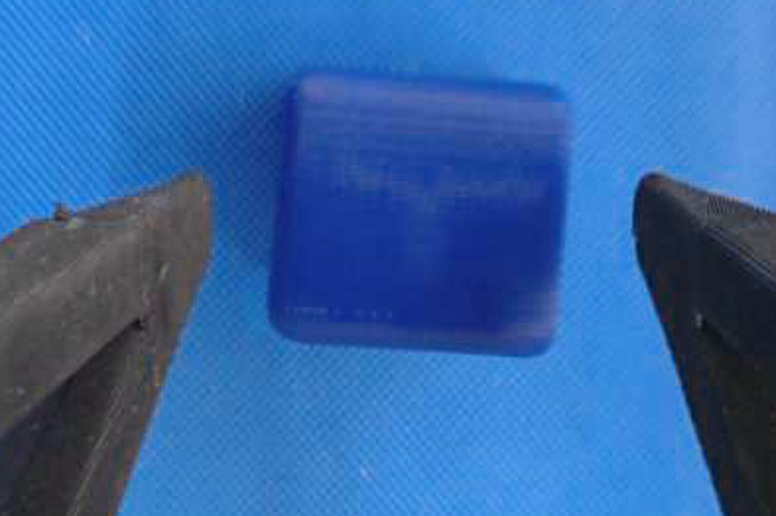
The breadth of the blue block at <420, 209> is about 4 centimetres.
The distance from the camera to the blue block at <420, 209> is 17 centimetres.
